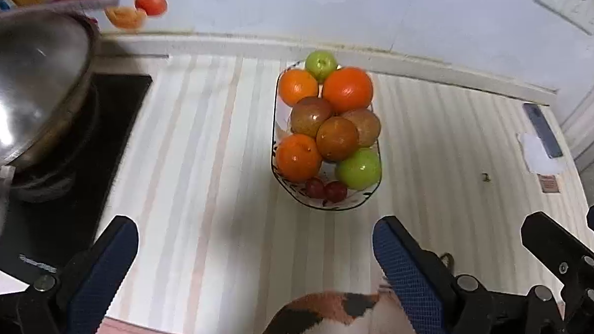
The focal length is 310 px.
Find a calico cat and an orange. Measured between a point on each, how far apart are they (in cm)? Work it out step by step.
Calico cat: at (331, 332), depth ≈ 30.3 cm
Orange: at (297, 151), depth ≈ 38.5 cm
Offset across the image ≈ 21.9 cm
Depth offset = 38.5 − 30.3 = 8.2 cm
Straight-line distance = √(offset across the image² + depth offset²) = √(21.9² + 8.2²) = 23.4 cm
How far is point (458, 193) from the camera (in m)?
0.410
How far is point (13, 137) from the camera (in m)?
0.267
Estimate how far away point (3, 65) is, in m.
0.286
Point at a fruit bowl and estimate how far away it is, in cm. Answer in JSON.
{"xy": [356, 198], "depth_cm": 38.4}
